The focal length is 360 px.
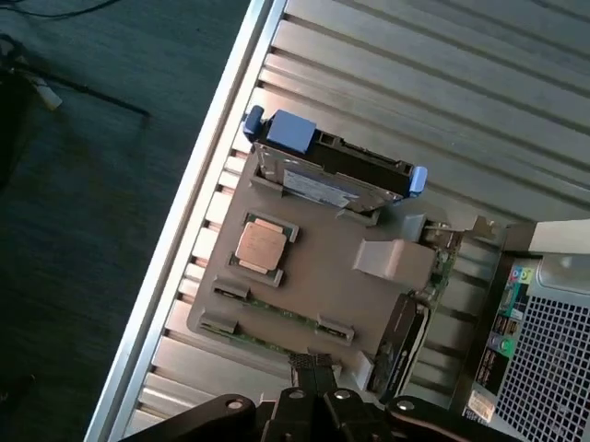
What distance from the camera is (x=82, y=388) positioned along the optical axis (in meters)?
1.162

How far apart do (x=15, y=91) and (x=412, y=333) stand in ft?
4.912

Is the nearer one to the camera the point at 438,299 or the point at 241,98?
the point at 438,299

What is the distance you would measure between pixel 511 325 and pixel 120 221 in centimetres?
116.7

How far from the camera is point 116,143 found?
1.218m

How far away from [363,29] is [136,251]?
3.414 feet

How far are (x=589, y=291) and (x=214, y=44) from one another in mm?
1293

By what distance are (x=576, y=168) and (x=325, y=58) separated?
0.992ft

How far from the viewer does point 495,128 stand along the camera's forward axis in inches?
15.57

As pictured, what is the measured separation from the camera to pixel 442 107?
1.293 ft

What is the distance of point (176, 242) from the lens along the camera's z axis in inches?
15.10

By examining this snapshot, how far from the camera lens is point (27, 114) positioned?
121.7 centimetres

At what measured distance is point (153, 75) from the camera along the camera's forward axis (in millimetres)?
1240

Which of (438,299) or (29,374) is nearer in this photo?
(438,299)

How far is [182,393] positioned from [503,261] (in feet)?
1.175

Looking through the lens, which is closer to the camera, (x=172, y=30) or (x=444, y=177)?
(x=444, y=177)

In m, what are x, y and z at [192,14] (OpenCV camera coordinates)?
(-0.357, -0.740, 1.260)

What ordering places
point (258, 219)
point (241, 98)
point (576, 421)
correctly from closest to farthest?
1. point (576, 421)
2. point (258, 219)
3. point (241, 98)

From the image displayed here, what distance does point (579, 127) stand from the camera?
399 millimetres

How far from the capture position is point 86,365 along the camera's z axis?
116.7cm

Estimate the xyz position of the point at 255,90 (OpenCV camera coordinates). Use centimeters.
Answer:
(-4.1, -14.5, 38.9)

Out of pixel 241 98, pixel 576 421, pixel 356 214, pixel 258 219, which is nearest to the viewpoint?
pixel 576 421

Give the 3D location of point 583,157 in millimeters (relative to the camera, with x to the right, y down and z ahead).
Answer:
(320, -76, 397)
